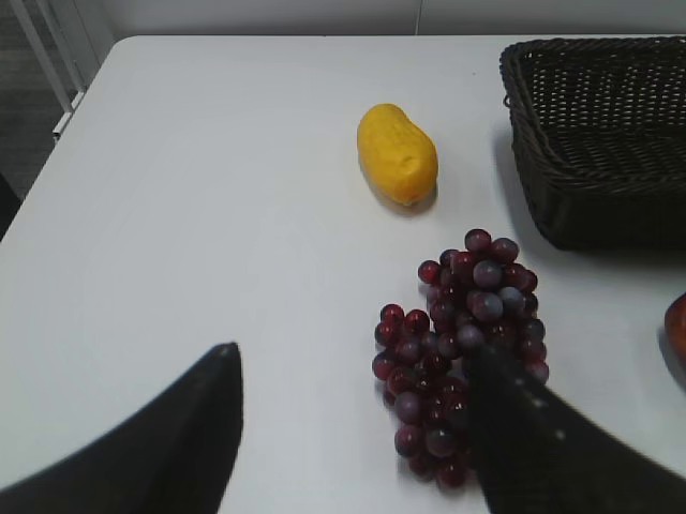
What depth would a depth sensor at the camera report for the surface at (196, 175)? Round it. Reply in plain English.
Around 52 centimetres.
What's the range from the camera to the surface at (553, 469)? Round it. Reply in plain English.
Roughly 8 centimetres from the viewpoint.
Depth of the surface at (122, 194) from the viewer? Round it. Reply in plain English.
I'd estimate 50 centimetres.
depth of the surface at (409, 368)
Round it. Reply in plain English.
I'd estimate 35 centimetres.
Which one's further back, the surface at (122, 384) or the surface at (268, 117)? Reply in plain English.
That would be the surface at (268, 117).
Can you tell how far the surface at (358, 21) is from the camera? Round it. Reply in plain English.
About 69 centimetres.
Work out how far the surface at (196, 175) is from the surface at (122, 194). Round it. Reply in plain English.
Just about 7 centimetres.
